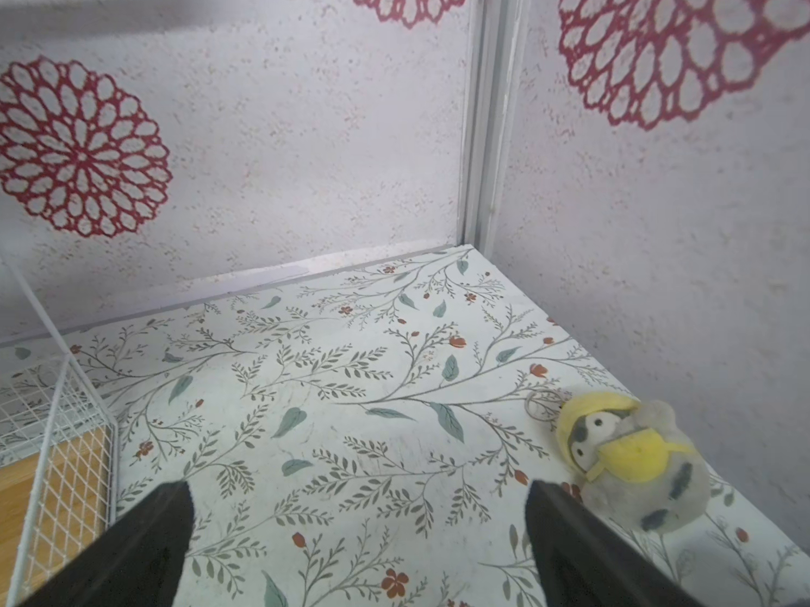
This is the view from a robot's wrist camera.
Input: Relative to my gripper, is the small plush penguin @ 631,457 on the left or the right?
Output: Right for the small plush penguin @ 631,457.
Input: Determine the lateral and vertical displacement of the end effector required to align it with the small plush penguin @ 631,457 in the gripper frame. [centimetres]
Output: Shift 15.1 cm to the right and 7.7 cm down.
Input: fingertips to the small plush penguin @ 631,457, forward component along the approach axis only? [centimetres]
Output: Looks like 8.3 cm.
